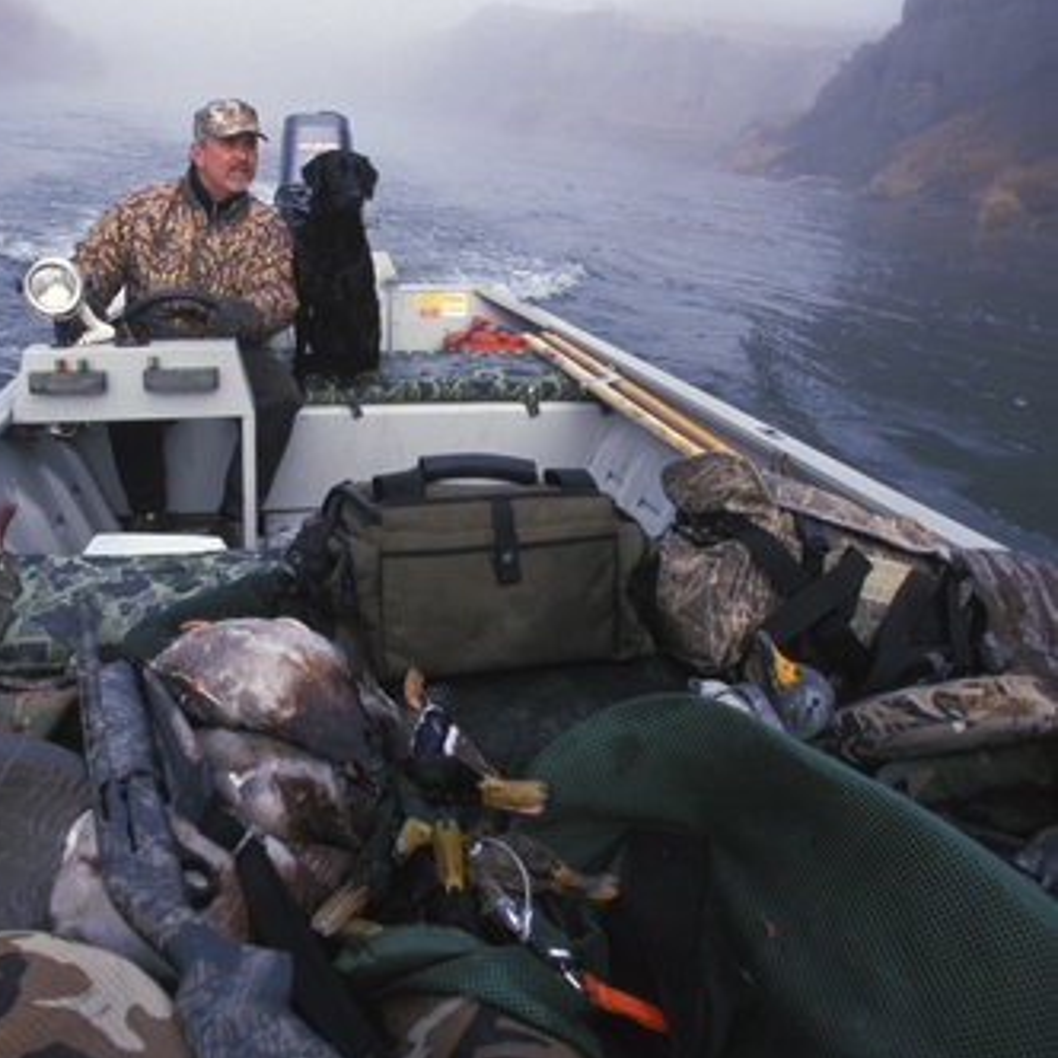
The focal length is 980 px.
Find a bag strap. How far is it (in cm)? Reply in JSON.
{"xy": [364, 1046], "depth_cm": 67.6}
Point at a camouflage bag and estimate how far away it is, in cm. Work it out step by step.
Location: (811, 581)
Edge pixels: (664, 533), (1002, 654)
Apparent span = √((1002 − 664)² + (654 − 533)²) = 359 px
Physical span ≈ 44.6 cm
Depth = focal length × physical span / apparent span = 980 × 44.6 / 359 = 121.7 cm
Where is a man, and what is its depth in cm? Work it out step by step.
Location: (215, 266)
Edge pixels: (202, 106), (227, 540)
Apparent span = √((227 − 202)² + (540 − 106)²) = 435 px
Physical span ≈ 91.4 cm
Depth = focal length × physical span / apparent span = 980 × 91.4 / 435 = 205.9 cm
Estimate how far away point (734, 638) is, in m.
1.20
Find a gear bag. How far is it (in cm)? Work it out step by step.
Location: (473, 568)
Edge pixels: (288, 562), (635, 575)
Apparent span = √((635 − 288)² + (575 − 562)²) = 347 px
Physical span ≈ 42.9 cm
Depth = focal length × physical span / apparent span = 980 × 42.9 / 347 = 121.2 cm
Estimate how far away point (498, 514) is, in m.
1.22
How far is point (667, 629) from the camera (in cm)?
125.1
